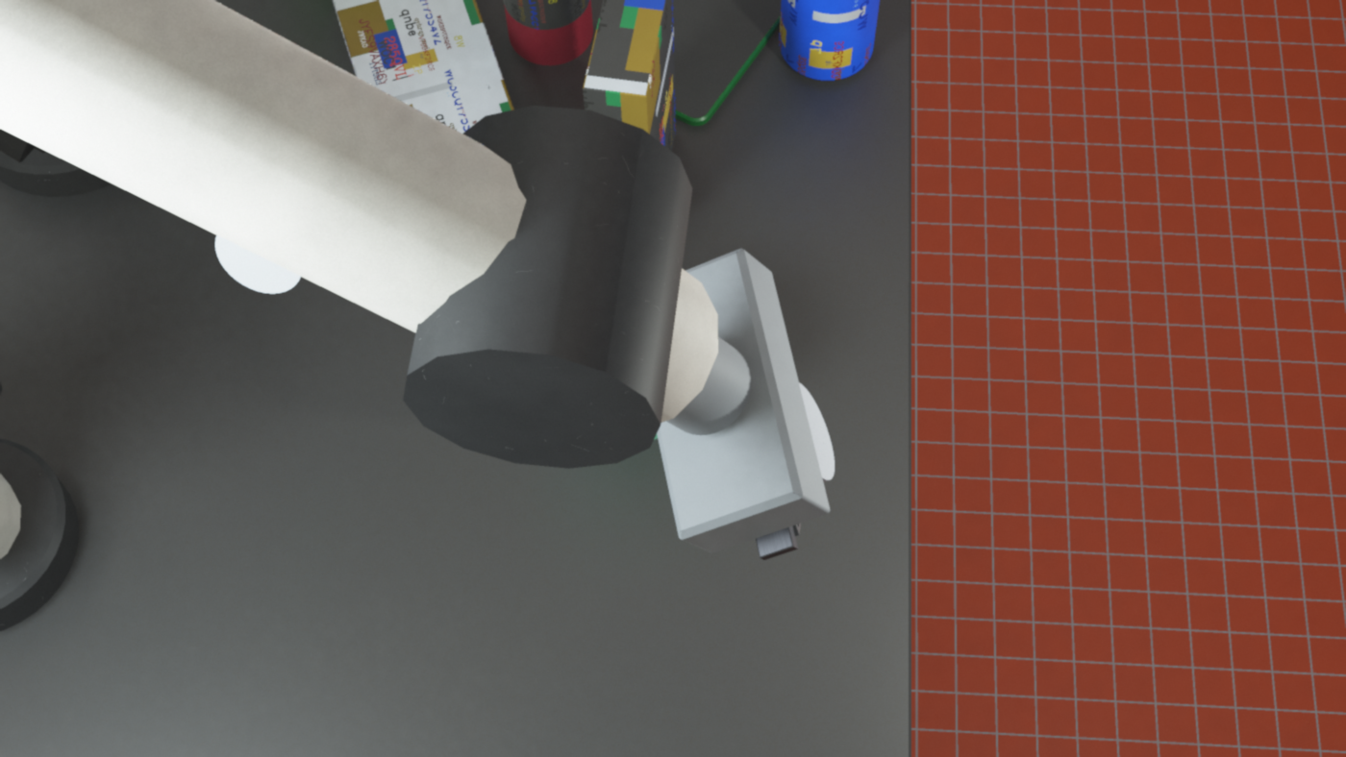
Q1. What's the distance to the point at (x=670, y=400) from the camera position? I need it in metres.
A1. 0.7

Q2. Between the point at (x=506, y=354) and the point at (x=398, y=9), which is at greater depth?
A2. point at (x=398, y=9)

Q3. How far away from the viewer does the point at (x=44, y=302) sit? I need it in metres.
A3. 1.2

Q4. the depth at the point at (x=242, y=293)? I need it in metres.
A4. 1.2

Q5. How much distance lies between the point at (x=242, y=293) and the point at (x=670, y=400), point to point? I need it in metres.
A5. 0.6

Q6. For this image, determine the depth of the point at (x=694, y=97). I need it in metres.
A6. 1.3

